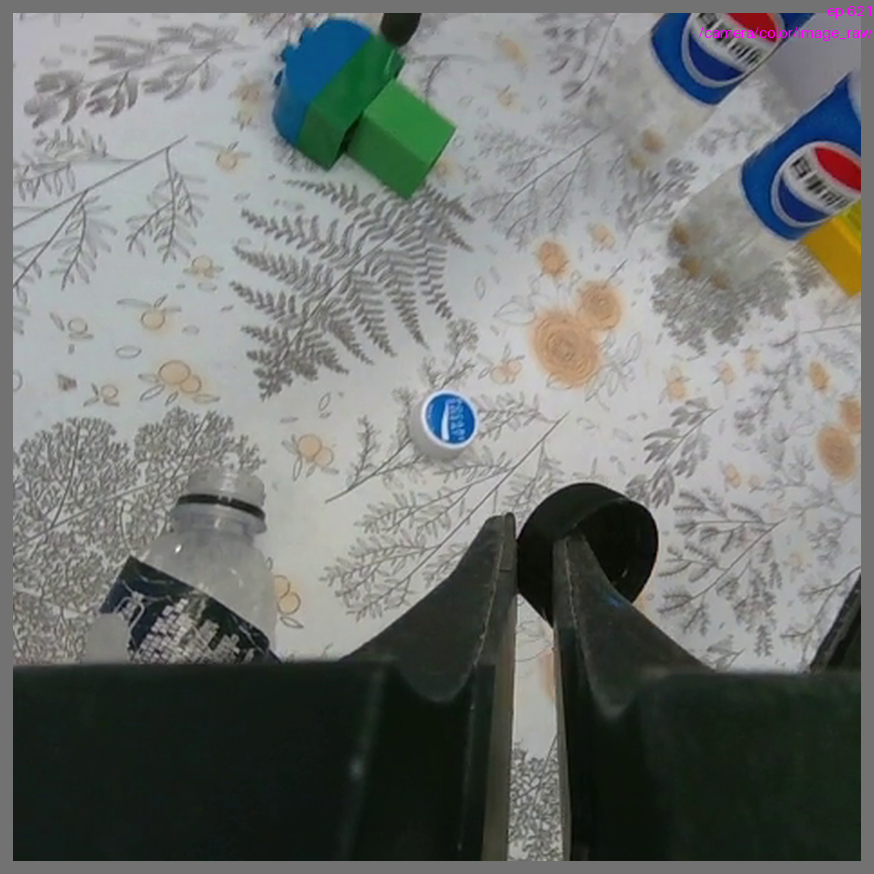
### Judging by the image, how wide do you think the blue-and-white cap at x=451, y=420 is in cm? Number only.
3.2

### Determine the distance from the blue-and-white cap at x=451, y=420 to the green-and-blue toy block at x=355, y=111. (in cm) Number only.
15.1

